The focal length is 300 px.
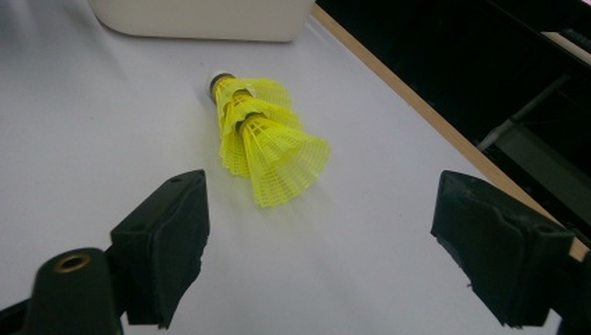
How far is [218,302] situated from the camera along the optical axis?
6.81 inches

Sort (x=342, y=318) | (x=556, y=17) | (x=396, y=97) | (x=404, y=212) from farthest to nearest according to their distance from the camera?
(x=556, y=17) > (x=396, y=97) > (x=404, y=212) > (x=342, y=318)

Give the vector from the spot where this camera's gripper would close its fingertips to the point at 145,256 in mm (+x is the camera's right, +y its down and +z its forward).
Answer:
(-40, 12, -49)

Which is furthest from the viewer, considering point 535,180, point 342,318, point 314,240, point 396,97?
point 535,180

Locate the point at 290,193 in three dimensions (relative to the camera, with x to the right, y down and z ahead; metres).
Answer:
(-0.003, 0.020, 0.238)

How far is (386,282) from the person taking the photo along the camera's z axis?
22.4 cm

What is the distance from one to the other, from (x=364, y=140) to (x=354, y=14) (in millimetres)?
1308

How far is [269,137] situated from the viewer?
0.671ft

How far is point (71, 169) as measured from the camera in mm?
189

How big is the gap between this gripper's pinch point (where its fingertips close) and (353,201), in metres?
0.159

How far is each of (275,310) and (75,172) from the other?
151 mm

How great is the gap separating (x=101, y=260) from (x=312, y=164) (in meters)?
0.183

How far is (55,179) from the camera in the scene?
18.2cm

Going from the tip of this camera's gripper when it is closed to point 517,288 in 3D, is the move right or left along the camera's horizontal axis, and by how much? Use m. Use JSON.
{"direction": "right", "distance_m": 0.040}

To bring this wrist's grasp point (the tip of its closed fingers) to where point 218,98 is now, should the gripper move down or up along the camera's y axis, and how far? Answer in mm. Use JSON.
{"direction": "up", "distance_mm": 63}

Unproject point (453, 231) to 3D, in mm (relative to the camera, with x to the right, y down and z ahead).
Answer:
(45, 18, 85)

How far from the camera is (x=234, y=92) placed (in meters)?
0.234

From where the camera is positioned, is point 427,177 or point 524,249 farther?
point 427,177

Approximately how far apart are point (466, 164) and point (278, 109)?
284 mm

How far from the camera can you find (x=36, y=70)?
0.227 meters

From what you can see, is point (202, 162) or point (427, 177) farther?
point (427, 177)

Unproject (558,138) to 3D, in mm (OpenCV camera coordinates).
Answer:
(1173, -127, 1340)

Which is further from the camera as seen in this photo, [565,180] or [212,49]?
[565,180]

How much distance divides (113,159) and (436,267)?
0.262 m

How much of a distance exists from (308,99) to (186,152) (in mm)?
161

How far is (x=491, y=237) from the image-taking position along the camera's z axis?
7.2 cm

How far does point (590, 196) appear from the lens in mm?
1296
